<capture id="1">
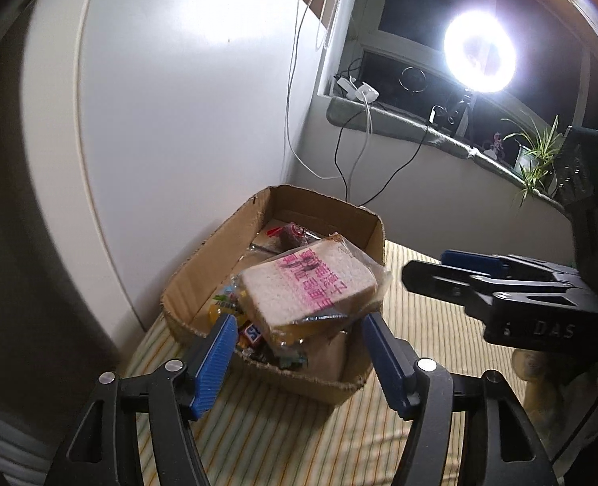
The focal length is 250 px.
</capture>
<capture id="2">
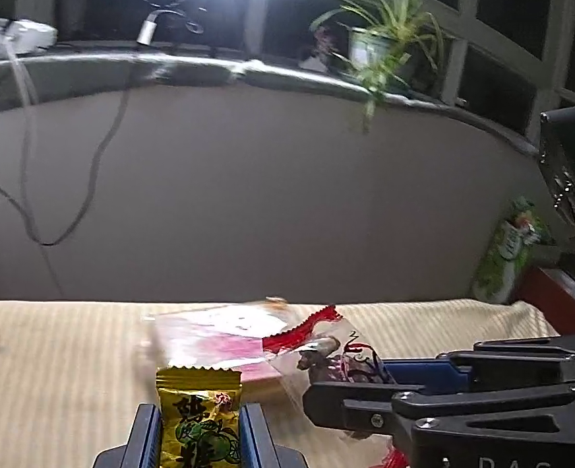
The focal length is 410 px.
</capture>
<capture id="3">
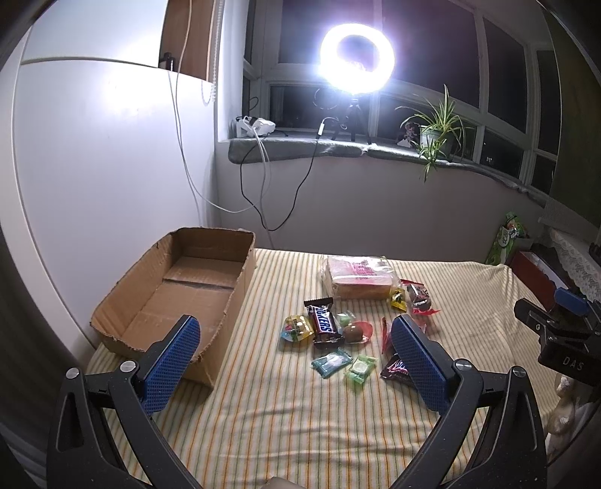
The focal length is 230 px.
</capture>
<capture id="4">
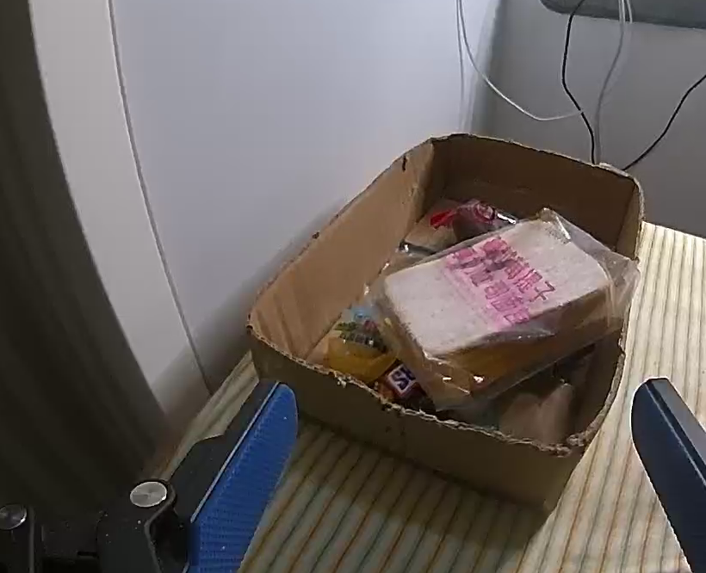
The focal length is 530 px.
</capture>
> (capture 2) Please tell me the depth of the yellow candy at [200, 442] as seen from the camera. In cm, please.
10.2 cm
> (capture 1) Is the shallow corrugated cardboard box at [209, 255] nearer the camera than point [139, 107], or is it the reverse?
Point [139, 107]
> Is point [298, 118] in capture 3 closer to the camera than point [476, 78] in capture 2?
Yes
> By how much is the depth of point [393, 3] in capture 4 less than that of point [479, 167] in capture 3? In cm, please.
27.0 cm
